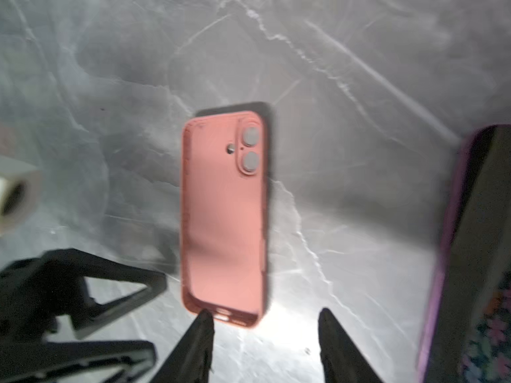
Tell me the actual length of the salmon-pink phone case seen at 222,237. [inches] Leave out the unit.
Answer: 6.1
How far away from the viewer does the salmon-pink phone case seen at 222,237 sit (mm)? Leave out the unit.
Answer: 179
